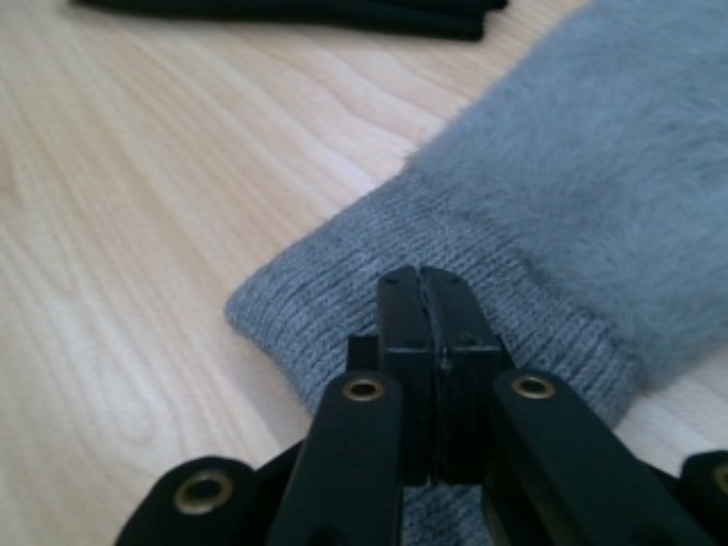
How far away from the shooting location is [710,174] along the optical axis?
0.449ft

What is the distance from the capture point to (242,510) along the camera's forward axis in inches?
2.12

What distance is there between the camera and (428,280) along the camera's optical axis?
0.103 meters

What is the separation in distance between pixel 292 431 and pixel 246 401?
0.016 meters

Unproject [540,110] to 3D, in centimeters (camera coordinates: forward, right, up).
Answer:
(15.3, 5.5, 5.1)

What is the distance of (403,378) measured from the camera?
0.077 metres

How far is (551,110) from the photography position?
153 millimetres

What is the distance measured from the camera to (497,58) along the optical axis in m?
0.177

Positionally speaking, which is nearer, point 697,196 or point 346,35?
point 697,196

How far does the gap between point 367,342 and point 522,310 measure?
4.2 centimetres

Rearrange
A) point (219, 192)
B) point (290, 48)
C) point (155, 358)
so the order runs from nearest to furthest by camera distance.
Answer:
point (155, 358) → point (219, 192) → point (290, 48)

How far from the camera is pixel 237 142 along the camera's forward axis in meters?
0.172

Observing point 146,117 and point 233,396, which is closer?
point 233,396

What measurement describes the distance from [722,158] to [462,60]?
8.9cm

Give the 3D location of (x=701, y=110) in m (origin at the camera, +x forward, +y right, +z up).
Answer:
(0.143, 0.100, 0.048)

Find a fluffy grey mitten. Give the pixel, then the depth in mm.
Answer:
(644, 194), 127 mm

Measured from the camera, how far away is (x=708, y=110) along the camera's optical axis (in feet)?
0.467
